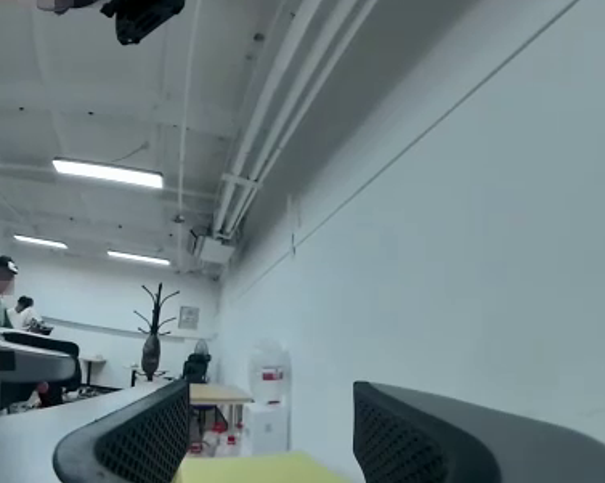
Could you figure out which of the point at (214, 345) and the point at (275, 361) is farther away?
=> The point at (214, 345)
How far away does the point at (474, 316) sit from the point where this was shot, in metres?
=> Around 0.68 m
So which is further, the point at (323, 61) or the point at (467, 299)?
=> The point at (323, 61)
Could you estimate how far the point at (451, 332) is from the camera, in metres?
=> Around 0.74 m
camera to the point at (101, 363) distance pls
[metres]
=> Around 3.77 m
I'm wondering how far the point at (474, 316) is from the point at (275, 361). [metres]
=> Around 1.44 m
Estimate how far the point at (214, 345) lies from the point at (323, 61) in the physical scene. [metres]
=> Around 5.56 m
